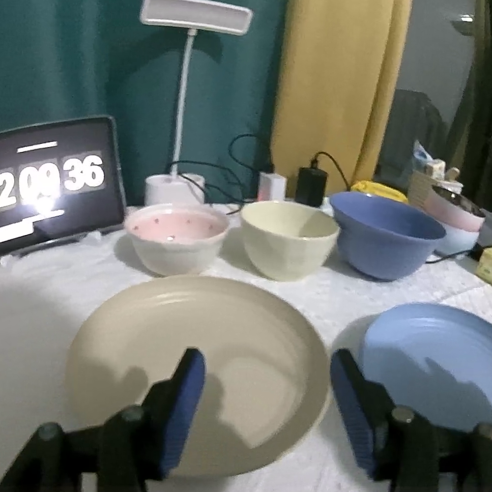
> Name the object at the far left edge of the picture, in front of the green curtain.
A screen showing the time
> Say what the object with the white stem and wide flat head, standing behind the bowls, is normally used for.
Giving light
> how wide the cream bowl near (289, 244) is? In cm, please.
10.5 centimeters
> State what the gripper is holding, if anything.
Nothing
